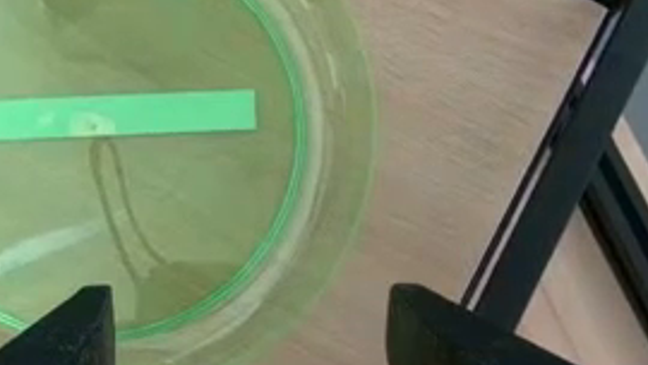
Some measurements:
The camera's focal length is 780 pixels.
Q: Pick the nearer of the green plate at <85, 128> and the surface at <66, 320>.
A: the surface at <66, 320>
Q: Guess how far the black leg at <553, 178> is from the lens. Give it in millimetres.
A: 225mm
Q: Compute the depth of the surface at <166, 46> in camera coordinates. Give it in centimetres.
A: 23.6cm
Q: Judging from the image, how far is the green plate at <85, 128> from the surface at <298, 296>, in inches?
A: 3.2in
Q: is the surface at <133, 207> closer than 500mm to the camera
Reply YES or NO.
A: YES
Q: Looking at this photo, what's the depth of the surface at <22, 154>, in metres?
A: 0.221m
